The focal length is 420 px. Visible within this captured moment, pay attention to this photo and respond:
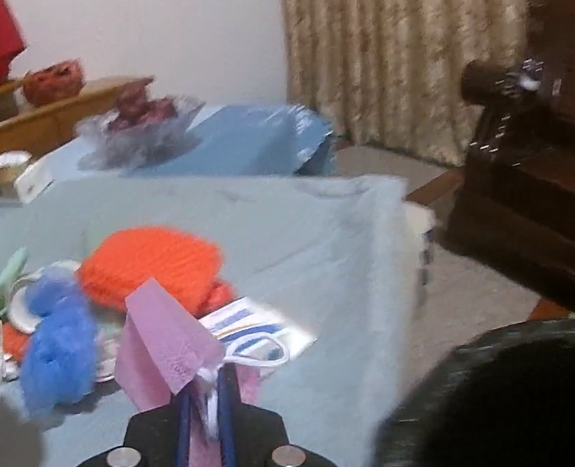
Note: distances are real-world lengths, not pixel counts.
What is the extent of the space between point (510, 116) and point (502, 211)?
1.004 feet

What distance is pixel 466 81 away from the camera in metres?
1.15

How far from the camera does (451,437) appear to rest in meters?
0.25

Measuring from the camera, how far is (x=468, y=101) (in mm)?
1183

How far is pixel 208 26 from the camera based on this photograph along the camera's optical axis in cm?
210.5

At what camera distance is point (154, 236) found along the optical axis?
32.4 centimetres

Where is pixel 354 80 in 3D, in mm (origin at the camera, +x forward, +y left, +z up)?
(2330, -417, 888)

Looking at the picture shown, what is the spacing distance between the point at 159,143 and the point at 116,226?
27.2 cm

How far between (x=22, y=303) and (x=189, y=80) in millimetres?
2051

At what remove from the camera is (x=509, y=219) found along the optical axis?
3.837 ft

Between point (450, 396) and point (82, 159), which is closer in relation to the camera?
point (450, 396)

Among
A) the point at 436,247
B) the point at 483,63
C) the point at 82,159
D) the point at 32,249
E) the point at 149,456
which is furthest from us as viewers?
the point at 436,247

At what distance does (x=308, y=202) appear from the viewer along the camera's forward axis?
0.53 m

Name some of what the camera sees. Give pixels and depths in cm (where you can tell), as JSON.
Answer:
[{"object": "blue net", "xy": [60, 350]}, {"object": "black trash bin", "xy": [565, 453]}, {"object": "pink paper bag", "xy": [169, 350], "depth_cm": 12.0}]

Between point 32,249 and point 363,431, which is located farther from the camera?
point 32,249

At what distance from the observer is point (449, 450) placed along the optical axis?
0.25 metres

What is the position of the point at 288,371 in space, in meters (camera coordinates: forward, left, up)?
(0.303, -0.003, -0.103)

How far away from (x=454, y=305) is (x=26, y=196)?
1.10 meters
